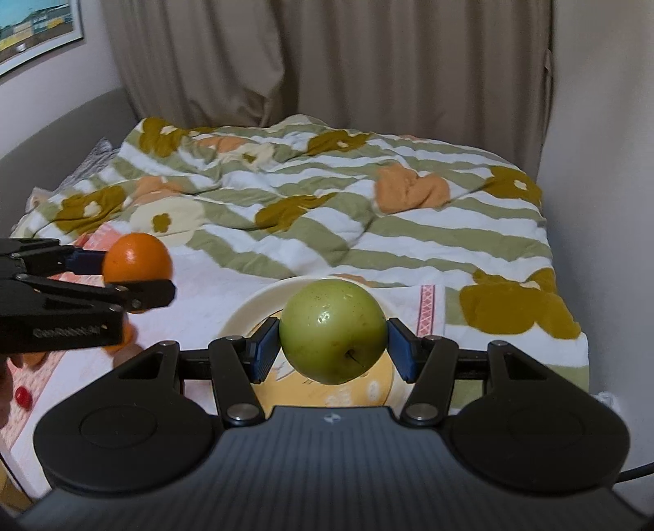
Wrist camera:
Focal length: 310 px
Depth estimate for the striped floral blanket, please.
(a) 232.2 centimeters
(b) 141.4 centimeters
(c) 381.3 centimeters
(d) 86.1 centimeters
(d)
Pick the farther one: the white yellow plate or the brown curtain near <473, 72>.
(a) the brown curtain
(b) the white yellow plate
(a)
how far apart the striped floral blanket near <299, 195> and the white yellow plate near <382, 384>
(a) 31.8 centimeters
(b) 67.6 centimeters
(b)
